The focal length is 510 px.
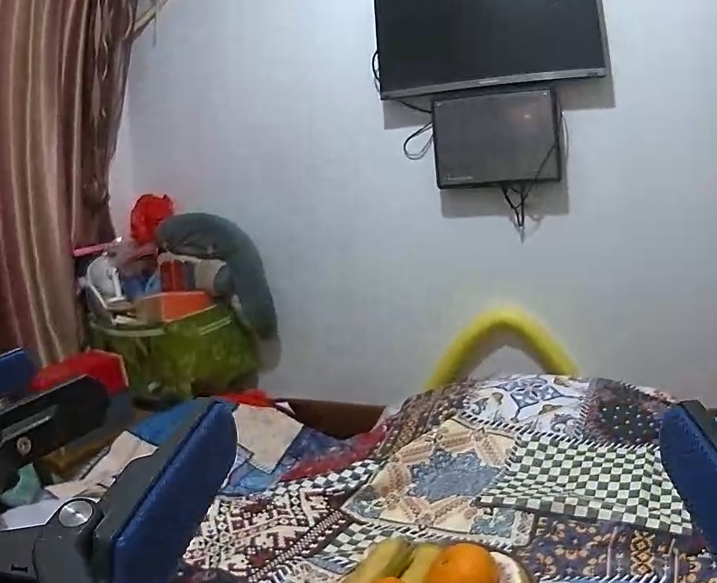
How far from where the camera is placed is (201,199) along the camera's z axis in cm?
205.4

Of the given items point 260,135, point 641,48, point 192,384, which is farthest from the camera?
point 260,135

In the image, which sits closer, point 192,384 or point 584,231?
point 584,231

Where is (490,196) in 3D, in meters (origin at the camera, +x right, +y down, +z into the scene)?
(0.413, -0.299, 1.552)

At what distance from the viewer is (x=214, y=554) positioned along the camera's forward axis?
0.518 meters

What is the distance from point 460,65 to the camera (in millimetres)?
1427

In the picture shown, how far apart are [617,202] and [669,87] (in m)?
0.402

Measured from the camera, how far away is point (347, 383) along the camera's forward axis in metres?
1.922

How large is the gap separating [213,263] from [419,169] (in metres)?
0.832

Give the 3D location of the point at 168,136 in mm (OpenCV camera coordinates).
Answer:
(-862, -667, 2085)

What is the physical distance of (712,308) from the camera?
1.310 meters

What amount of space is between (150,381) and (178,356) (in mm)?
194

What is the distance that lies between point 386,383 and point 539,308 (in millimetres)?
627

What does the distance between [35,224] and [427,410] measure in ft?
5.434

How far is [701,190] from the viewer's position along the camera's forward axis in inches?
49.30

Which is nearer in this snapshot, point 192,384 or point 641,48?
point 641,48

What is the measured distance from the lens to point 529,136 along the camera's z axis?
1.389 metres

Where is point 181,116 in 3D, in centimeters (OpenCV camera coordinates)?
(-79.4, -73.9, 203.7)

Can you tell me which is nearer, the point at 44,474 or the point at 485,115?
the point at 44,474

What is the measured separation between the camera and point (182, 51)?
6.504ft

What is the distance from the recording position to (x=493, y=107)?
141.6cm

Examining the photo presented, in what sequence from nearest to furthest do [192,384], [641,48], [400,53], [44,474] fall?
[44,474] → [641,48] → [400,53] → [192,384]

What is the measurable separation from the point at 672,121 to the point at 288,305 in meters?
1.499
